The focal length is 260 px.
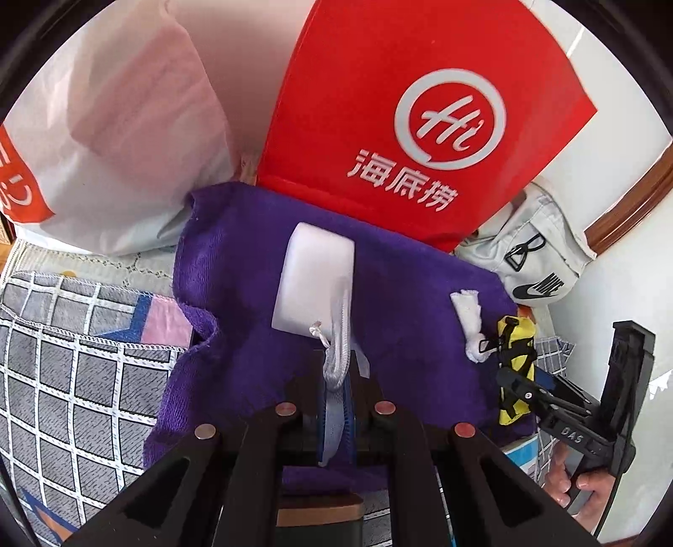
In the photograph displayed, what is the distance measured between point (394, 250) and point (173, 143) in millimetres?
205

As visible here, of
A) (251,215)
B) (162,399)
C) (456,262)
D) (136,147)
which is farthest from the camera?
(456,262)

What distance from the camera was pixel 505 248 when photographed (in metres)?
0.274

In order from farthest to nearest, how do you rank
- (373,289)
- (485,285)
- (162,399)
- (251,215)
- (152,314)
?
1. (485,285)
2. (373,289)
3. (251,215)
4. (152,314)
5. (162,399)

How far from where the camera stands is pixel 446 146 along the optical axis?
154 millimetres

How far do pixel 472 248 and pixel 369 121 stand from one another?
0.236 meters

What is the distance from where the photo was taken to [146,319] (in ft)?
0.492

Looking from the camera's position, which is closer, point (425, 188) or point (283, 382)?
point (283, 382)

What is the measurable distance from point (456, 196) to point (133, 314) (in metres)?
0.278

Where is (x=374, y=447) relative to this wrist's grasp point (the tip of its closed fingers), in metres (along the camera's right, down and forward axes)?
(0.013, 0.011, -0.065)

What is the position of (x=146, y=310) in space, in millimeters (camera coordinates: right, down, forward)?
(-135, 13, 152)

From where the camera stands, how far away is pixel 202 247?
156 millimetres

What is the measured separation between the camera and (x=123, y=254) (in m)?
0.144

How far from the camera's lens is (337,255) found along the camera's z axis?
197mm

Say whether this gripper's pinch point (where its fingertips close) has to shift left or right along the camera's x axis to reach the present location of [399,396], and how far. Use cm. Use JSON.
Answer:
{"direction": "right", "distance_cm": 5.7}

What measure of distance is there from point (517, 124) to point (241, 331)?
25.6 centimetres

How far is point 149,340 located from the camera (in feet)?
0.477

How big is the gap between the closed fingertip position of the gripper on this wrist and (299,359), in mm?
58

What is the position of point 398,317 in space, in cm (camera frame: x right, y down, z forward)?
(6.2, 2.3, 23.7)

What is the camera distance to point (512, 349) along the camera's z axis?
189 mm

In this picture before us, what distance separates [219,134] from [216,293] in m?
0.113

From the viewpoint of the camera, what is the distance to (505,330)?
0.194 metres

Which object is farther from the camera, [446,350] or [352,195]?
[446,350]

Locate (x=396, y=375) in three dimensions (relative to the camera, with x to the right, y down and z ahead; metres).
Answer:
(0.055, 0.072, 0.209)

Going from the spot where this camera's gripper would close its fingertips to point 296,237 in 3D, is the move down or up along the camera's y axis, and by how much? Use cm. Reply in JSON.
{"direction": "up", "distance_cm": 7.5}

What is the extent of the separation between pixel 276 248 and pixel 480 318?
239 mm

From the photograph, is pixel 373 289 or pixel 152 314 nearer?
pixel 152 314
